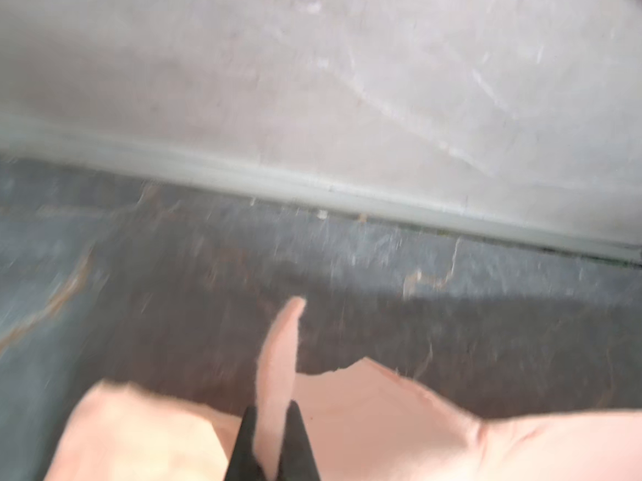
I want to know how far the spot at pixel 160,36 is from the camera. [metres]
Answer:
0.186 metres
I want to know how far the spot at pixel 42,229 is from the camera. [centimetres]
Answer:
20.3 centimetres
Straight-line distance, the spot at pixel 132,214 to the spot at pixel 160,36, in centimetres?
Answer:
10.8 centimetres
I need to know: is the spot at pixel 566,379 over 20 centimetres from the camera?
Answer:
Yes
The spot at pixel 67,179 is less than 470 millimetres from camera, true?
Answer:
Yes
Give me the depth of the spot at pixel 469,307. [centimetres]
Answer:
37.9 centimetres
